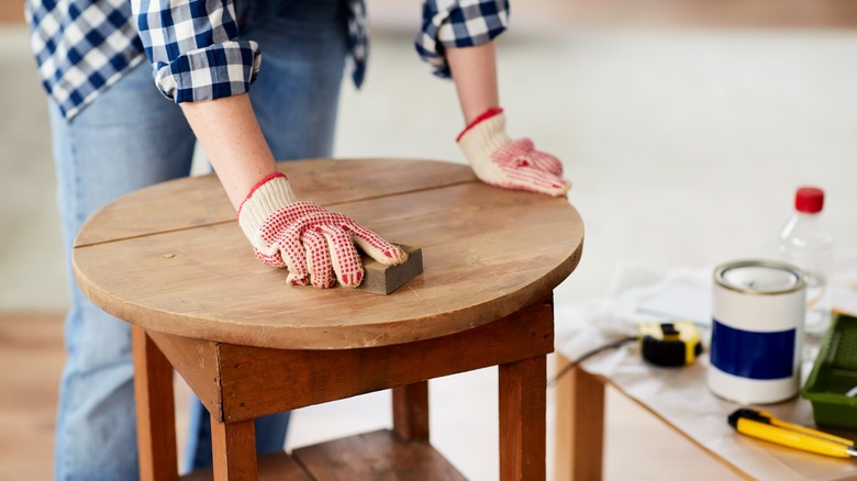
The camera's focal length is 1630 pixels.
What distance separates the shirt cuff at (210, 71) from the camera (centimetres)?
Approximately 163.7 cm.
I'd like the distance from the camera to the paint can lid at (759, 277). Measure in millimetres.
Maybe 1934 mm.
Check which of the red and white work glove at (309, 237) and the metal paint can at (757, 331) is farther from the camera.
the metal paint can
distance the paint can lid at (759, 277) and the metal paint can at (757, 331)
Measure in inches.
roughly 3.1 in
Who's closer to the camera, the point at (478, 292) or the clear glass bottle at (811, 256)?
The point at (478, 292) is nearer the lens.
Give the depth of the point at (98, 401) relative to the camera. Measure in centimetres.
Its depth is about 206.6 cm.
